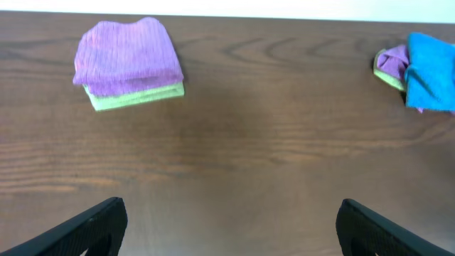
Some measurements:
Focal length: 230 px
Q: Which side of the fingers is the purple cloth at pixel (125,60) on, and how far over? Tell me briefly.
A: Maybe 166mm left.
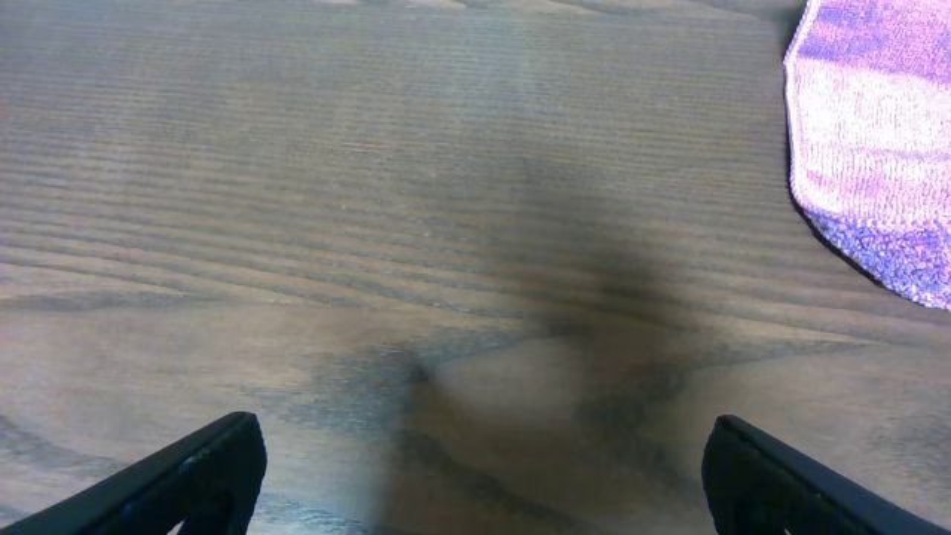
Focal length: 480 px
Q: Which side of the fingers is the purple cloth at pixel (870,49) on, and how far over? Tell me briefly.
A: Maybe 196mm right.
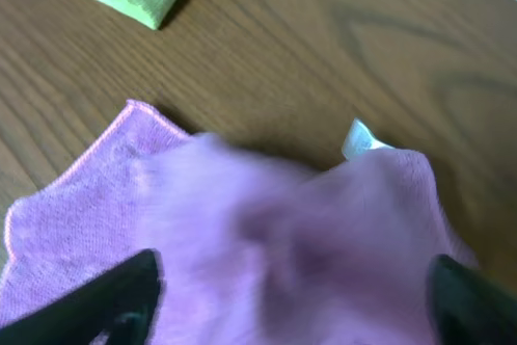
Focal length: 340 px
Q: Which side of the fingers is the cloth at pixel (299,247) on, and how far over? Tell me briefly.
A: Maybe 3mm right.
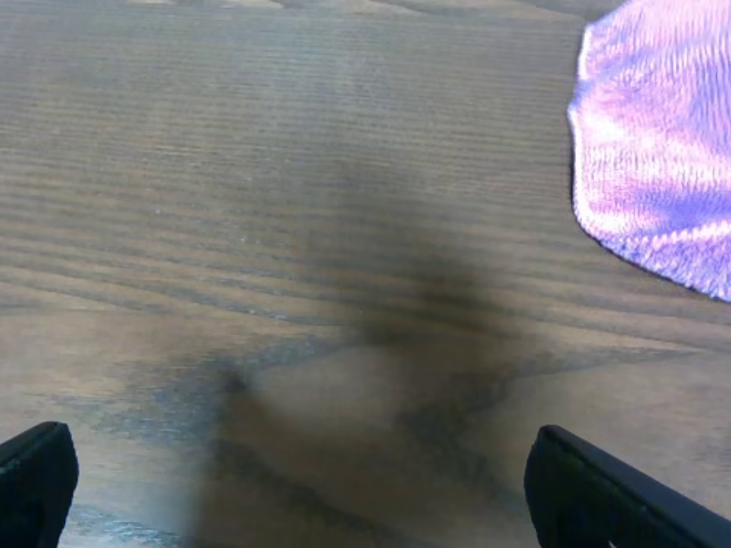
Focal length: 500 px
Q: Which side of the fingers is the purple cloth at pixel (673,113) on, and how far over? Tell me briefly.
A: Maybe 174mm right.
